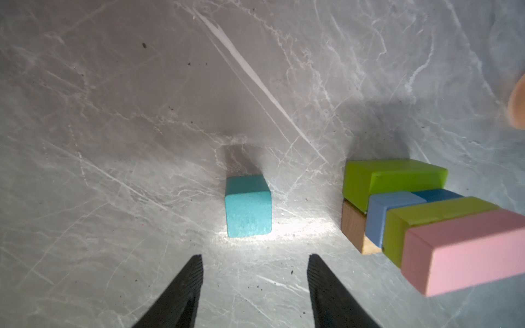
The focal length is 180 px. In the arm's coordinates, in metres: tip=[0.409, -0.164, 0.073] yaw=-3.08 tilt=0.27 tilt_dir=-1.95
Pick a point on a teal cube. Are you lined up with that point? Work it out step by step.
Teal cube: pixel (247, 210)
Going straight down, the gripper lands at: (248, 231)
Gap right in the image ≈ -0.001 m
Gap up in the image ≈ 0.015 m
Image right, in the arm's axes = (cos(yaw), sin(yaw)) = (cos(-3.08), sin(-3.08)) = (-0.998, -0.062)
Image up, in the arm's axes = (-sin(yaw), cos(yaw)) = (0.062, -0.998)
Move = gap right × image right + gap up × image up = -0.001 × (-0.998, -0.062) + 0.015 × (0.062, -0.998) = (0.002, -0.015) m
Target = tip + move = (0.409, -0.164) + (0.002, -0.015) = (0.411, -0.179) m
Length of the move = √(0.002² + (-0.015)²) = 0.015 m
Lined up (within 0.02 m)? 0.015 < 0.02, so yes
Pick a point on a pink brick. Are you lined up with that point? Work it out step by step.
Pink brick: pixel (465, 255)
Going straight down, the gripper lands at: (248, 231)
Gap right in the image ≈ 0.100 m
Gap up in the image ≈ 0.009 m, ignoring height (the point only appears below the landing spot because of the viewpoint)
Image right, in the arm's axes = (cos(yaw), sin(yaw)) = (cos(-3.08), sin(-3.08)) = (-0.998, -0.062)
Image up, in the arm's axes = (-sin(yaw), cos(yaw)) = (0.062, -0.998)
Move = gap right × image right + gap up × image up = 0.100 × (-0.998, -0.062) + 0.009 × (0.062, -0.998) = (-0.099, -0.015) m
Target = tip + move = (0.409, -0.164) + (-0.099, -0.015) = (0.310, -0.179) m
Length of the move = √((-0.099)² + (-0.015)²) = 0.100 m
Lined up (within 0.02 m)? 0.100 ≥ 0.02, so no
